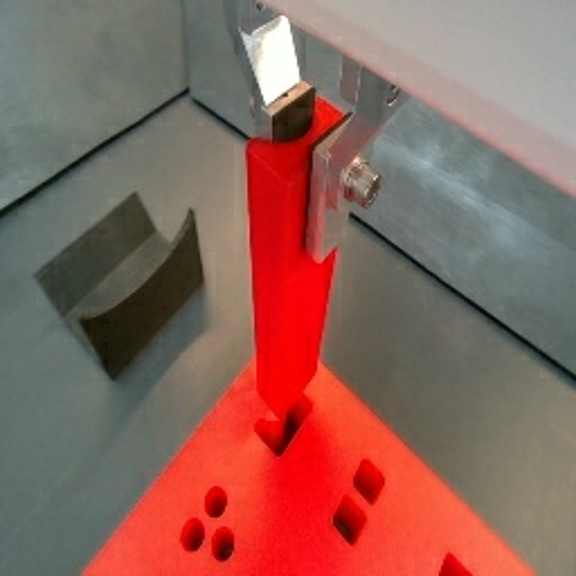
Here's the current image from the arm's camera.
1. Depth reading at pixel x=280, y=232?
about 13.8 centimeters
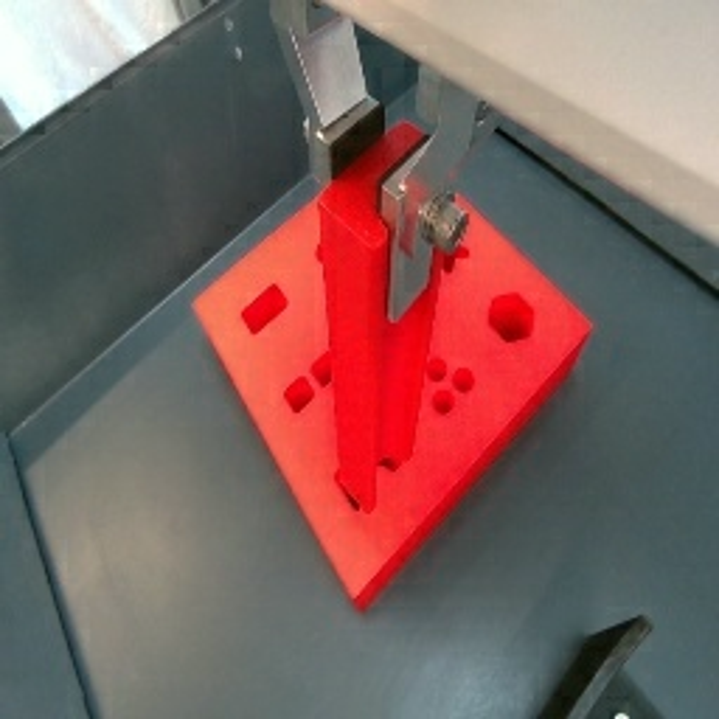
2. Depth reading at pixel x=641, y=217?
about 40.0 centimeters
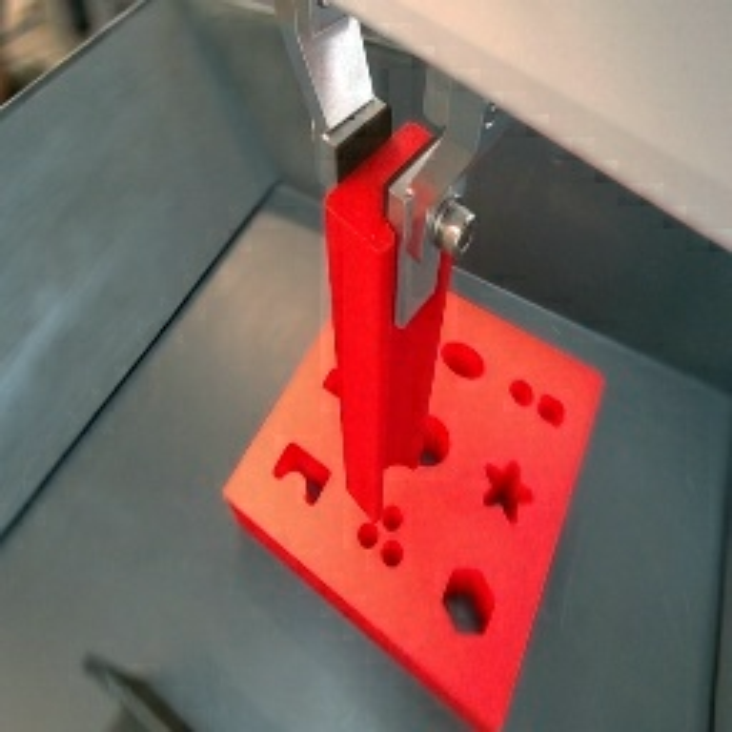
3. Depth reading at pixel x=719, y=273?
about 37.3 centimeters
